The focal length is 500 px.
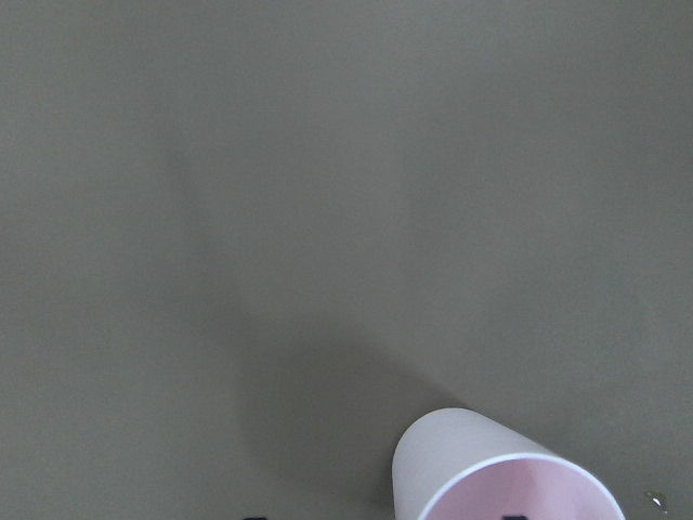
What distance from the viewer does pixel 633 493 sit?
255mm

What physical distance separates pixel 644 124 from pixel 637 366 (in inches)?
4.78

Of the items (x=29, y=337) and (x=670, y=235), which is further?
(x=670, y=235)

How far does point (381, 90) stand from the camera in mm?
238

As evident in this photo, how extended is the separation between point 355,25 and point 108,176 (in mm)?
134

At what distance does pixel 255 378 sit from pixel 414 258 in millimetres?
95

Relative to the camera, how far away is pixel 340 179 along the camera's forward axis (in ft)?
0.78

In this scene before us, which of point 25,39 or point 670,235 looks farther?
point 670,235

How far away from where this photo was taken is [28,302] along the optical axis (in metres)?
0.23

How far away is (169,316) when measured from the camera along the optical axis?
234 mm

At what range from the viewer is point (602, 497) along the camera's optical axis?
0.17m

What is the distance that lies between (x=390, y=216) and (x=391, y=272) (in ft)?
0.09

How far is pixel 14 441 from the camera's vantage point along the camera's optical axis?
23.0 cm

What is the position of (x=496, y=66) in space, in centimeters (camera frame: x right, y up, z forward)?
(7.2, 9.4, 24.2)

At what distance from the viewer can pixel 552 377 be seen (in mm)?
250

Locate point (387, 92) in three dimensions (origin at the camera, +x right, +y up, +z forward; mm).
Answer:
(19, 81, 238)

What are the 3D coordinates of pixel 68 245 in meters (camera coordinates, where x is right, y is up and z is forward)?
(-0.127, 0.008, 0.229)

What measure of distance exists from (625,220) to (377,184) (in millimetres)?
125

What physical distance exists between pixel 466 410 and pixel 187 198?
16.4 cm

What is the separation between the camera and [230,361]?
0.776 ft
